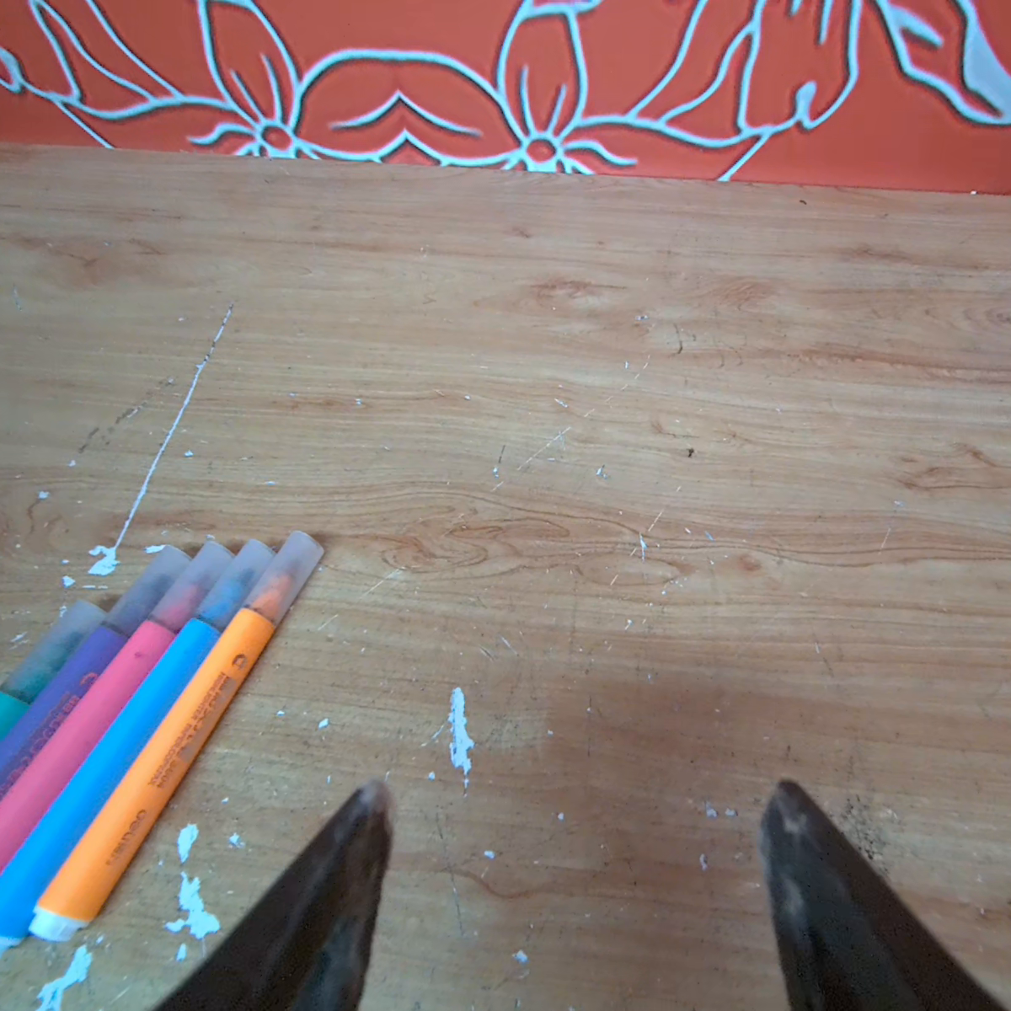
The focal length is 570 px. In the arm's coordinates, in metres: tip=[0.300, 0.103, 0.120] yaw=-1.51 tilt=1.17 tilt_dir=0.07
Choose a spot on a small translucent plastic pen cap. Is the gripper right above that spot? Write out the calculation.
Small translucent plastic pen cap: pixel (232, 587)
Going straight down, the gripper lands at: (578, 897)
Error right in the picture ≈ -0.135 m
Error up in the picture ≈ 0.096 m
Picture right, in the arm's axes = (cos(yaw), sin(yaw)) = (cos(-1.51), sin(-1.51)) = (0.061, -0.998)
Picture up, in the arm's axes = (-sin(yaw), cos(yaw)) = (0.998, 0.061)
Move = error right × picture right + error up × picture up = -0.135 × (0.061, -0.998) + 0.096 × (0.998, 0.061) = (0.088, 0.141) m
Target = tip + move = (0.300, 0.103) + (0.088, 0.141) = (0.388, 0.244) m
Distance to move = √(0.088² + 0.141²) = 0.166 m
Lined up (within 0.02 m)? 0.166 ≥ 0.02, so no
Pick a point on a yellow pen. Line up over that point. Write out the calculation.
Yellow pen: pixel (86, 879)
Going straight down, the gripper lands at: (578, 897)
Error right in the picture ≈ -0.146 m
Error up in the picture ≈ 0.004 m
Picture right, in the arm's axes = (cos(yaw), sin(yaw)) = (cos(-1.51), sin(-1.51)) = (0.061, -0.998)
Picture up, in the arm's axes = (-sin(yaw), cos(yaw)) = (0.998, 0.061)
Move = error right × picture right + error up × picture up = -0.146 × (0.061, -0.998) + 0.004 × (0.998, 0.061) = (-0.005, 0.146) m
Target = tip + move = (0.300, 0.103) + (-0.005, 0.146) = (0.295, 0.249) m
Distance to move = √((-0.005)² + 0.146²) = 0.146 m
Lined up before the move (within 0.02 m)? 0.146 ≥ 0.02, so no
